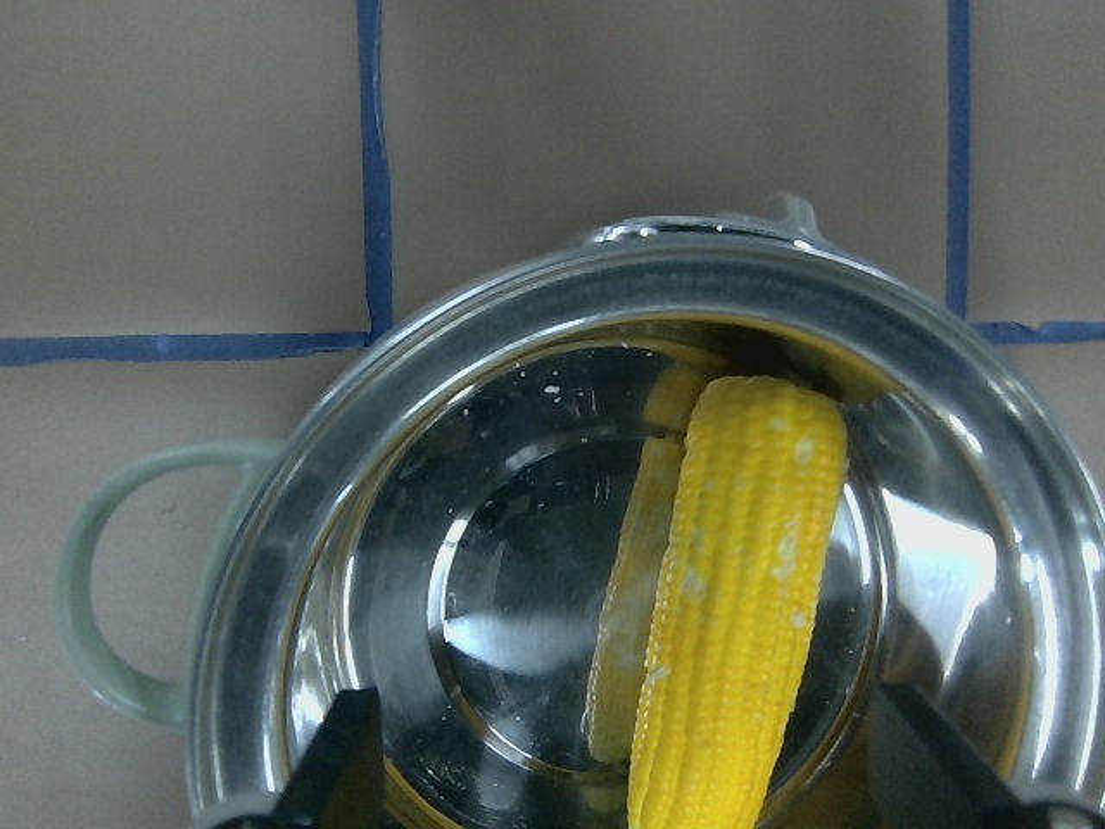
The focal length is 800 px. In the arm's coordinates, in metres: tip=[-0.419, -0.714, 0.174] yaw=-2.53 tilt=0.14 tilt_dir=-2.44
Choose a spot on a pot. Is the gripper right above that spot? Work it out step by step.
Pot: at (420, 548)
Where the gripper would land: (541, 539)
Offset right in the picture: about -0.044 m
Offset up in the picture: about 0.000 m
Picture right, in the arm's axes = (cos(yaw), sin(yaw)) = (cos(-2.53), sin(-2.53)) = (-0.819, -0.574)
Picture up, in the arm's axes = (-sin(yaw), cos(yaw)) = (0.574, -0.819)
Move = offset right * picture right + offset up * picture up = -0.044 * (-0.819, -0.574) + 0.000 * (0.574, -0.819) = (0.036, 0.025) m
Goal = tip + move = (-0.419, -0.714) + (0.036, 0.025) = (-0.383, -0.689) m
Length of the move = sqrt(0.036^2 + 0.025^2) = 0.044 m
Lined up (within 0.02 m)? 0.044 >= 0.02, so no
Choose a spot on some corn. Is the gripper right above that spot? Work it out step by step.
Corn: at (762, 475)
Where the gripper would land: (541, 539)
Offset right in the picture: about 0.062 m
Offset up in the picture: about 0.031 m
Picture right, in the arm's axes = (cos(yaw), sin(yaw)) = (cos(-2.53), sin(-2.53)) = (-0.819, -0.574)
Picture up, in the arm's axes = (-sin(yaw), cos(yaw)) = (0.574, -0.819)
Move = offset right * picture right + offset up * picture up = 0.062 * (-0.819, -0.574) + 0.031 * (0.574, -0.819) = (-0.033, -0.061) m
Goal = tip + move = (-0.419, -0.714) + (-0.033, -0.061) = (-0.452, -0.775) m
Length of the move = sqrt((-0.033)^2 + (-0.061)^2) = 0.069 m
Lined up (within 0.02 m)? 0.069 >= 0.02, so no
